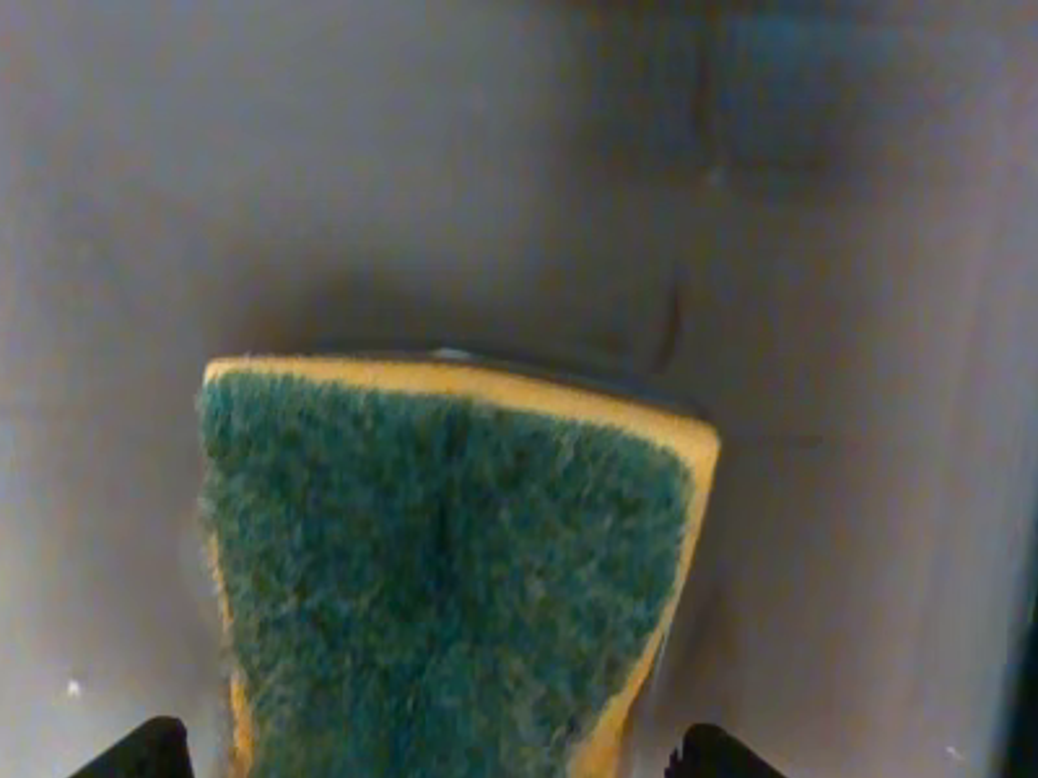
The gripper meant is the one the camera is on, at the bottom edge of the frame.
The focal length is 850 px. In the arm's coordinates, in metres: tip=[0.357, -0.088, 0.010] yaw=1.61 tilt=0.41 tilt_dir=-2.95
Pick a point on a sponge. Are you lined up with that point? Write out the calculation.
Sponge: pixel (452, 504)
Where the gripper would land: (425, 767)
Error right in the picture: about 0.003 m
Error up in the picture: about 0.031 m
Picture right, in the arm's axes = (cos(yaw), sin(yaw)) = (cos(1.61), sin(1.61)) = (-0.039, 0.999)
Picture up, in the arm's axes = (-sin(yaw), cos(yaw)) = (-0.999, -0.039)
Move = error right * picture right + error up * picture up = 0.003 * (-0.039, 0.999) + 0.031 * (-0.999, -0.039) = (-0.031, 0.002) m
Target = tip + move = (0.357, -0.088) + (-0.031, 0.002) = (0.326, -0.086) m
Distance to move = sqrt((-0.031)^2 + 0.002^2) = 0.031 m
Lined up (within 0.02 m)? 0.031 >= 0.02, so no
